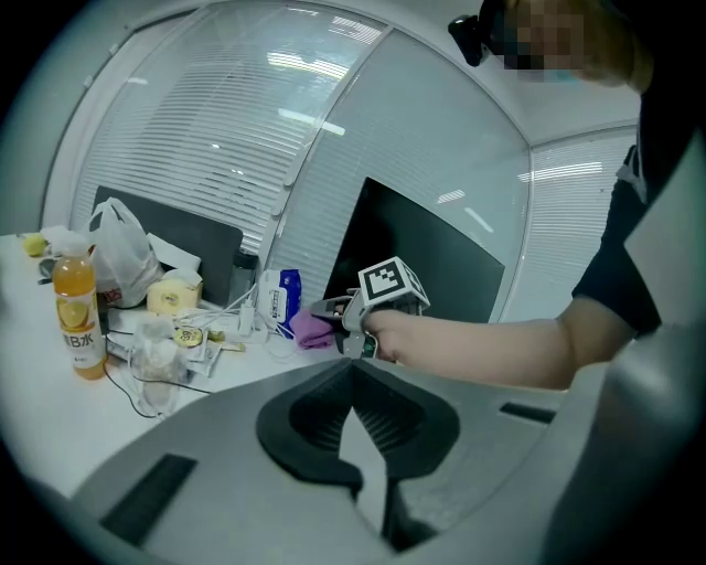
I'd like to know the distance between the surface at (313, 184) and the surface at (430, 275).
43.7 cm.
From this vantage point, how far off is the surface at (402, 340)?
20.1 cm.
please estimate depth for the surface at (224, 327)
32.3 cm.
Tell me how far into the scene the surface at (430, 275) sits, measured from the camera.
43.1 cm.
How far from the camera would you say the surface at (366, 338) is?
22.3 cm.
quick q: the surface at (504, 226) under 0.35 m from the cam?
No.
